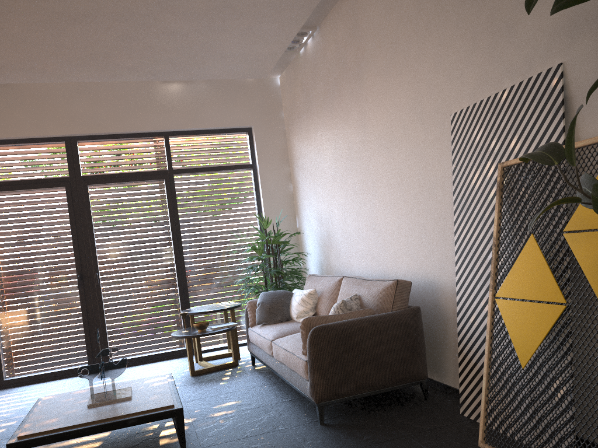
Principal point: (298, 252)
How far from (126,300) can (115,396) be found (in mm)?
2943

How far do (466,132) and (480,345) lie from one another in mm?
1370

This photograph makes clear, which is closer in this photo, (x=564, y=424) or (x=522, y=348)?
(x=564, y=424)

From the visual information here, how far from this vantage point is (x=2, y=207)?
20.1 feet

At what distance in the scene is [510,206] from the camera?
292 cm

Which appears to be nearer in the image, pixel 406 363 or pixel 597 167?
pixel 597 167

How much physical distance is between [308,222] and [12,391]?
3967 millimetres

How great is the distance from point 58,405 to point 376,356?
235 cm

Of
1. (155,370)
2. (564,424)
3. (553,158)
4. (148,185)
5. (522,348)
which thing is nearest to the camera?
(553,158)

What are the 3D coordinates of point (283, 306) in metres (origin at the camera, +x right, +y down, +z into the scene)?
(-0.16, 0.55, 5.29)

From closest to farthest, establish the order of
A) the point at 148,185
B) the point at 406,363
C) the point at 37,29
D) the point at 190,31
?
the point at 406,363
the point at 37,29
the point at 190,31
the point at 148,185

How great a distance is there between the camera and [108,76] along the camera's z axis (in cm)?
589

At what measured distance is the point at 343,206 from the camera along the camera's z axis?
5.46 meters

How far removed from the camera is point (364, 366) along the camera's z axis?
365cm

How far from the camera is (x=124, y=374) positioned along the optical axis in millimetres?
6014

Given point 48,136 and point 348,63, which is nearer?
point 348,63

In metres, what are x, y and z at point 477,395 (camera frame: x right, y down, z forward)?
(1.14, 0.91, 3.30)

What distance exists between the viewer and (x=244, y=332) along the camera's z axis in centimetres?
699

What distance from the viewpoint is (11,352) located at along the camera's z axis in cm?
614

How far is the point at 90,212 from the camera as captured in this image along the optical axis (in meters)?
6.36

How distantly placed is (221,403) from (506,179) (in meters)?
2.89

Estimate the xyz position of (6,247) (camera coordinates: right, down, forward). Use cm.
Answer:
(-348, -6, 615)

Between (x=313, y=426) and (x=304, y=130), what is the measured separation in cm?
385
